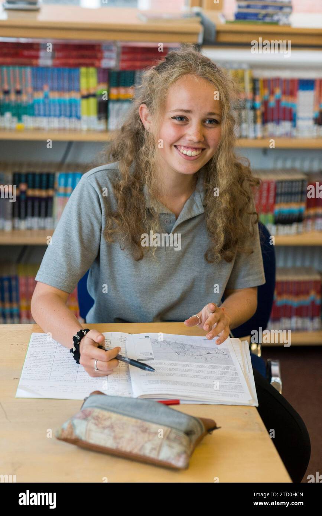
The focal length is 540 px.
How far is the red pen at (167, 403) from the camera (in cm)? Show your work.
Edges: (157, 402), (179, 400)
True span across the line of sight ≈ 4.0 cm
Span in pixels = sqrt((179 - 157)^2 + (402 - 400)^2) = 22 px
Depth = focal length * true span / span in pixels = 540 * 4.0 / 22 = 98.2 cm
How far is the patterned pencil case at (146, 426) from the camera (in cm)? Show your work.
Edges: (57, 438), (217, 427)
True span across the line of sight ≈ 24.3 cm
Span in pixels = sqrt((217 - 57)^2 + (438 - 427)^2) = 160 px
Depth = focal length * true span / span in pixels = 540 * 24.3 / 160 = 82.0 cm
